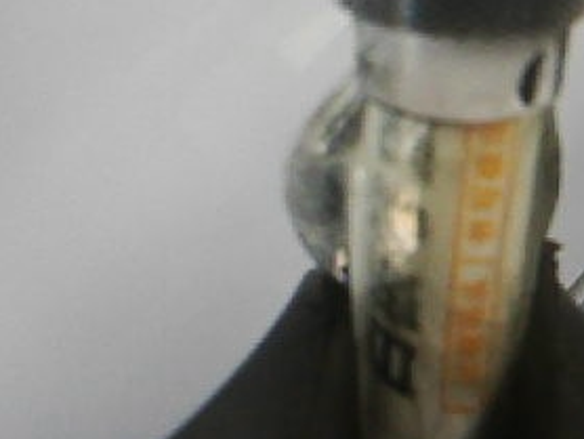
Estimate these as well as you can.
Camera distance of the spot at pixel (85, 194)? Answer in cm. about 28.9cm
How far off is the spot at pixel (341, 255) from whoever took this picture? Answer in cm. about 11.3cm
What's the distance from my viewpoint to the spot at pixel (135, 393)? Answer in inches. about 13.1in
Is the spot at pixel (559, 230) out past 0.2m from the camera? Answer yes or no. yes
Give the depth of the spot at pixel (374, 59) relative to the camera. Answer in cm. about 8.6cm
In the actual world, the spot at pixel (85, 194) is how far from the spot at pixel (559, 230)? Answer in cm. about 19.1cm
